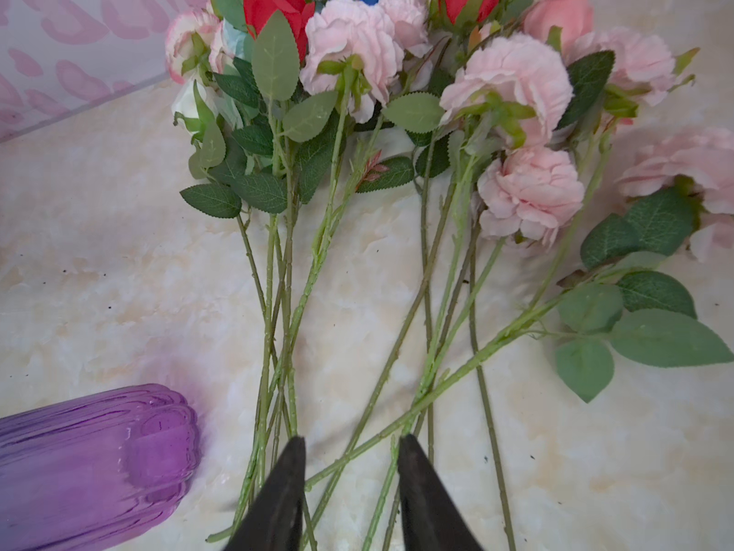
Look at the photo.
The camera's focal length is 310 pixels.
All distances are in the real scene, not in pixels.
- I'd like to know the distance between pixel column 4, row 115 and pixel column 63, row 29.
- 208 millimeters
- Under 100 millimeters from the camera, pixel column 320, row 279?
- no
- When you look at this photo, can you tell me which of the two, pixel column 4, row 115 or pixel column 531, row 325, is positioned farther away from the camera that took it?
- pixel column 4, row 115
